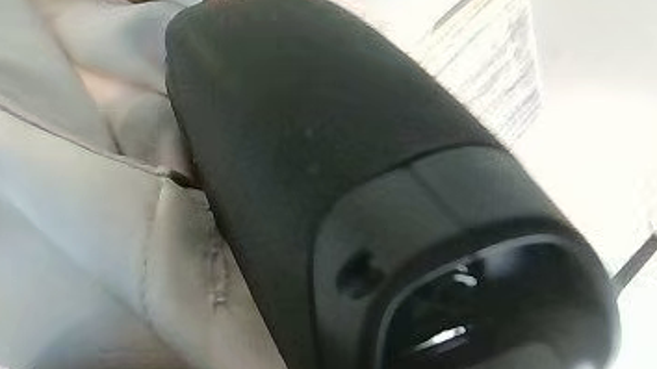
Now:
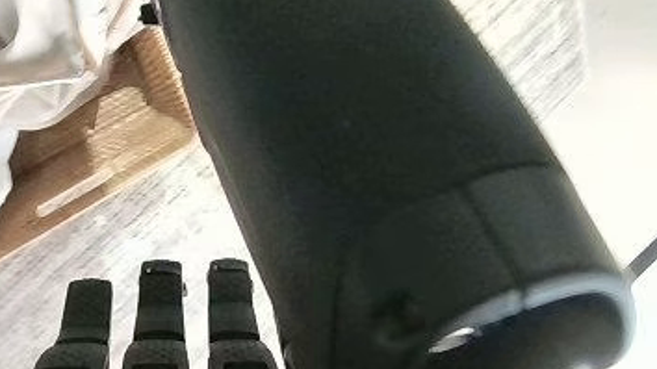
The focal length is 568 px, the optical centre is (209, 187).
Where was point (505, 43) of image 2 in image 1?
[465, 80]
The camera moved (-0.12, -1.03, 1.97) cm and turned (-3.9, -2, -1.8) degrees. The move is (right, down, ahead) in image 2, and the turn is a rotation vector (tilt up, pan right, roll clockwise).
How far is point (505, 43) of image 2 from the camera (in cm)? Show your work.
In image 1: (465, 80)
Lens distortion: small
Corrected for the turn = (465, 80) rotated by (3.9, 2, 1.8) degrees = (497, 46)
Disparity in x = 497 − 505 = -8 px, too small to triangulate
Depth ≈ 156.0 cm
